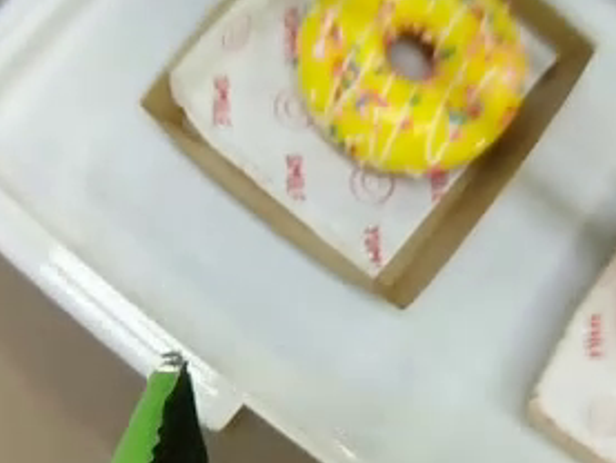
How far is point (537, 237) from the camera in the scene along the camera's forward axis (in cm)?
33.3

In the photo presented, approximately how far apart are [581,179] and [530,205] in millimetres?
27

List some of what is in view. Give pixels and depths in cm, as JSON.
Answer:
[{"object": "yellow iced donut", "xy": [412, 65], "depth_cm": 32.0}]

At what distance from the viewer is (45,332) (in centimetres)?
32.2

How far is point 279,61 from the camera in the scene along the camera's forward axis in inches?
13.24

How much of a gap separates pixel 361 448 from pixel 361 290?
0.064 meters

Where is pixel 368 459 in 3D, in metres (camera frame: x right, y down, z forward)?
(0.023, 0.091, 0.313)

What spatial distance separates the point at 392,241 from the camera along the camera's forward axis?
0.329m

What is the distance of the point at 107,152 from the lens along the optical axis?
1.070ft

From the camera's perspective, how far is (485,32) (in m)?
0.311

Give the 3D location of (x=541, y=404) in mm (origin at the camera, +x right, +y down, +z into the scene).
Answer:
(95, 73, 320)

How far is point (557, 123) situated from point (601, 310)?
85mm

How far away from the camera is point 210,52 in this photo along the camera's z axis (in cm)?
32.0

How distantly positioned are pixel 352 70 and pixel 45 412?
0.611 feet

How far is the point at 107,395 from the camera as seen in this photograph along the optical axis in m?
0.320
